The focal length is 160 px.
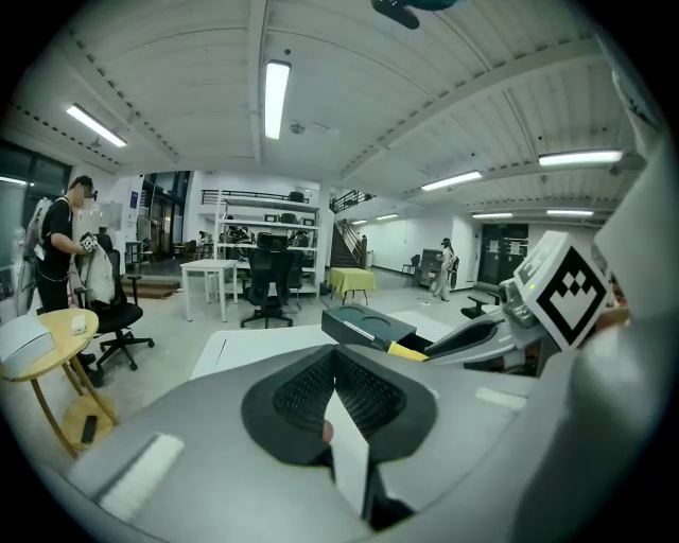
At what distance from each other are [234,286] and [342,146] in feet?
10.284

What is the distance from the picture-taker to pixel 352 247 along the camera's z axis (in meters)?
6.184

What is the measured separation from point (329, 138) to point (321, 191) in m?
1.358

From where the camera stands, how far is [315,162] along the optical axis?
3.110 m

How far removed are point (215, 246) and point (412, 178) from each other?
442.0 cm

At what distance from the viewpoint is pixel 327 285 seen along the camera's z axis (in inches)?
138.40

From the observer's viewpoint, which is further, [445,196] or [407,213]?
[407,213]

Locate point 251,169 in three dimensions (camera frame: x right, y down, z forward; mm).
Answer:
(-1811, -2185, 2940)

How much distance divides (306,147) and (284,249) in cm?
223.6

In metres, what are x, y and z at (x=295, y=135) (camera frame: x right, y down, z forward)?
(-0.652, -2.225, 2.161)

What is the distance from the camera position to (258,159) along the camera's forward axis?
2633 millimetres

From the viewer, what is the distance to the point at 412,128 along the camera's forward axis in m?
1.607

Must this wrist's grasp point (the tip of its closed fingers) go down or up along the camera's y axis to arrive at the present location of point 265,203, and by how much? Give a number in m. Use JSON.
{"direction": "up", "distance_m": 1.303}

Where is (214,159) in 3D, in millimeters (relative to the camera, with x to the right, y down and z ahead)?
(-2587, -2361, 2558)

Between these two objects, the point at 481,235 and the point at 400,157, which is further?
the point at 481,235

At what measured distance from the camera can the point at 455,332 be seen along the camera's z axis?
16.1 cm

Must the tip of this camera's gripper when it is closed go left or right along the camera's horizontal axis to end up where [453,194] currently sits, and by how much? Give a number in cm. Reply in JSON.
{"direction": "right", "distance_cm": 334.8}

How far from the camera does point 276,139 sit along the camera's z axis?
2243 millimetres

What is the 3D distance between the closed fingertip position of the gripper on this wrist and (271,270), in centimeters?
169.0

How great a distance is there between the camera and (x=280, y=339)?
41.6 cm

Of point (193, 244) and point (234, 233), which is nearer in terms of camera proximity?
point (234, 233)

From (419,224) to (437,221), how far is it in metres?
0.692

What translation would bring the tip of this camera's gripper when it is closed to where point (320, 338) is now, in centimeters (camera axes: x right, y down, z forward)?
(-4.9, 15.4, 33.6)

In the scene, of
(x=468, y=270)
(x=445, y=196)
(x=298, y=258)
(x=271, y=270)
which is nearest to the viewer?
(x=271, y=270)

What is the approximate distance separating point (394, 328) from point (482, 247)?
7.299 m

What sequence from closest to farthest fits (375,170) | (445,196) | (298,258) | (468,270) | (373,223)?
(298,258)
(375,170)
(445,196)
(468,270)
(373,223)

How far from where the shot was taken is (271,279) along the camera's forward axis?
1.689 meters
